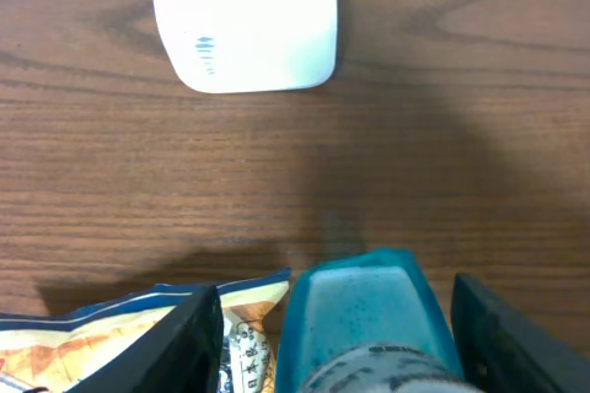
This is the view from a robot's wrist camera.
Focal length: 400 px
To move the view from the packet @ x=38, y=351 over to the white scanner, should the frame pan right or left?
right

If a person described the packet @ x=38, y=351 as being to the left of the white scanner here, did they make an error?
no

